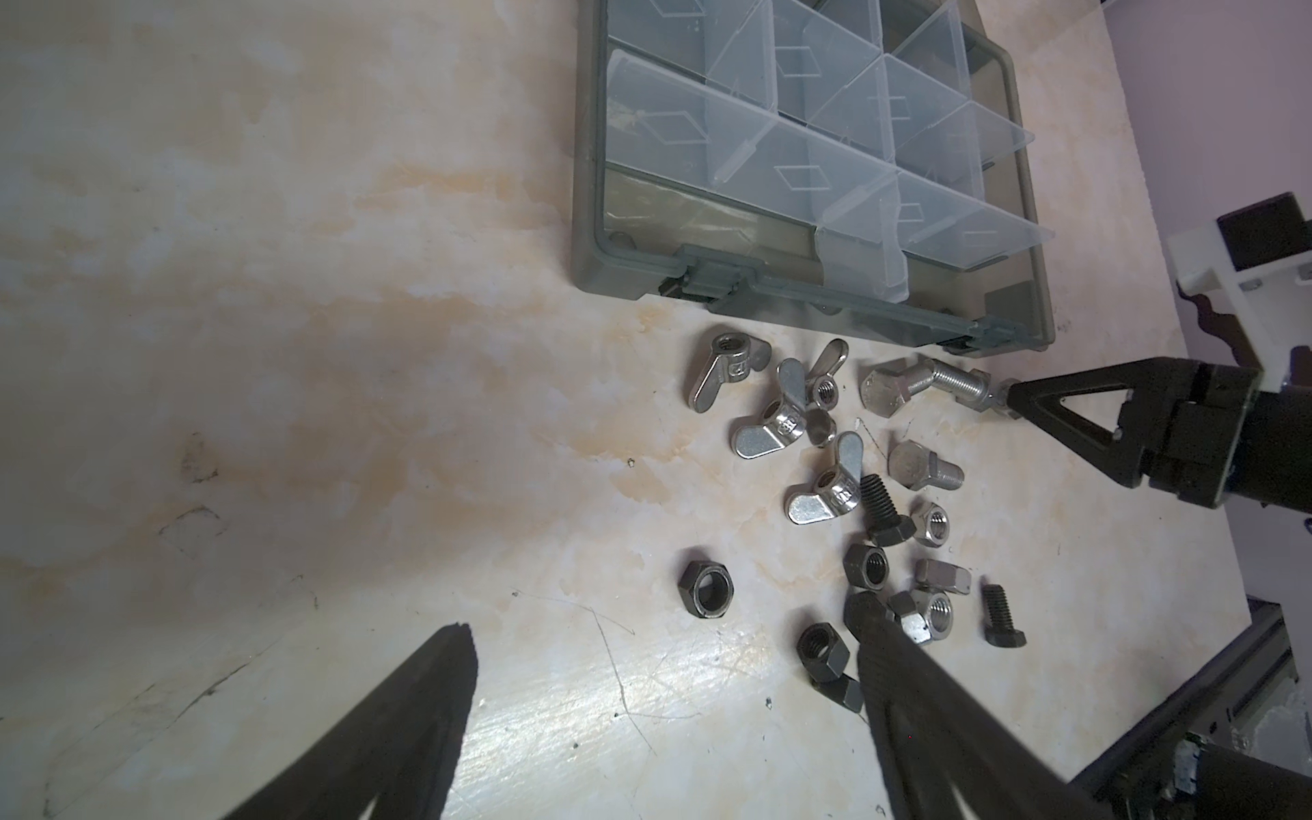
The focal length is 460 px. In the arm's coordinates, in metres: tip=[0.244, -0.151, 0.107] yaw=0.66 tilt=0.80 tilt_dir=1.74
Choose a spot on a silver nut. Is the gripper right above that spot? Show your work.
Silver nut: pixel (931, 602)
Spot straight below the gripper: (556, 585)
Gap right in the picture ~ 0.206 m
Gap up in the picture ~ -0.022 m
Picture right, in the arm's axes = (cos(yaw), sin(yaw)) = (cos(0.66), sin(0.66)) = (0.790, 0.613)
Picture up, in the arm's axes = (-sin(yaw), cos(yaw)) = (-0.613, 0.790)
Move = gap right * picture right + gap up * picture up = 0.206 * (0.790, 0.613) + (-0.022) * (-0.613, 0.790) = (0.176, 0.109) m
Target = tip + move = (0.244, -0.151) + (0.176, 0.109) = (0.420, -0.042) m
Distance to move = sqrt(0.176**2 + 0.109**2) = 0.207 m
Lined up (within 0.02 m)? 0.207 >= 0.02, so no
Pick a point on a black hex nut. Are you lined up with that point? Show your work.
Black hex nut: pixel (863, 562)
Spot straight below the gripper: (556, 585)
Gap right in the picture ~ 0.155 m
Gap up in the picture ~ 0.001 m
Picture right, in the arm's axes = (cos(yaw), sin(yaw)) = (cos(0.66), sin(0.66)) = (0.790, 0.613)
Picture up, in the arm's axes = (-sin(yaw), cos(yaw)) = (-0.613, 0.790)
Move = gap right * picture right + gap up * picture up = 0.155 * (0.790, 0.613) + 0.001 * (-0.613, 0.790) = (0.122, 0.096) m
Target = tip + move = (0.244, -0.151) + (0.122, 0.096) = (0.366, -0.055) m
Distance to move = sqrt(0.122**2 + 0.096**2) = 0.155 m
Lined up (within 0.02 m)? 0.155 >= 0.02, so no
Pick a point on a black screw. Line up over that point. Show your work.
Black screw: pixel (1004, 636)
Spot straight below the gripper: (556, 585)
Gap right in the picture ~ 0.270 m
Gap up in the picture ~ -0.045 m
Picture right, in the arm's axes = (cos(yaw), sin(yaw)) = (cos(0.66), sin(0.66)) = (0.790, 0.613)
Picture up, in the arm's axes = (-sin(yaw), cos(yaw)) = (-0.613, 0.790)
Move = gap right * picture right + gap up * picture up = 0.270 * (0.790, 0.613) + (-0.045) * (-0.613, 0.790) = (0.241, 0.130) m
Target = tip + move = (0.244, -0.151) + (0.241, 0.130) = (0.485, -0.021) m
Distance to move = sqrt(0.241**2 + 0.130**2) = 0.274 m
Lined up before the move (within 0.02 m)? 0.274 >= 0.02, so no
